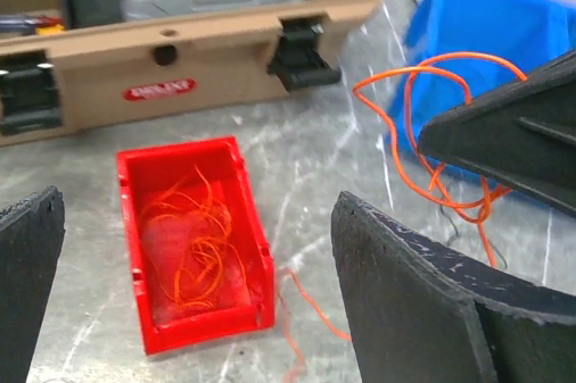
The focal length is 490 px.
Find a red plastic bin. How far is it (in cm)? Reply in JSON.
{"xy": [154, 168], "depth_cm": 49.6}
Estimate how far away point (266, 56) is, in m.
0.494
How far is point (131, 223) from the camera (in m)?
0.436
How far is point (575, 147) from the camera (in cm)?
16.1
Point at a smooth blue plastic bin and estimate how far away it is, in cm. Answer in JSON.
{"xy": [486, 17], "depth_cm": 64.9}
